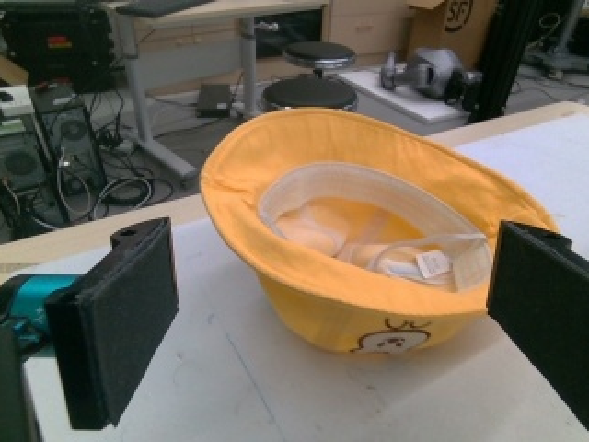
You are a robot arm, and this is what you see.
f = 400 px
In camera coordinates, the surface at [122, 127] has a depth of 1.91 m.
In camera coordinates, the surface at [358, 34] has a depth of 2.86 m.
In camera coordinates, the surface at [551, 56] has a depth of 3.31 m.
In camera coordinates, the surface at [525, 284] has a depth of 0.09 m.
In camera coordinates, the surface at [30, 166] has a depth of 1.22 m.
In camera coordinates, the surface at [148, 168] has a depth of 1.68 m.
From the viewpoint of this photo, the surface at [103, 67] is 2.40 m away.
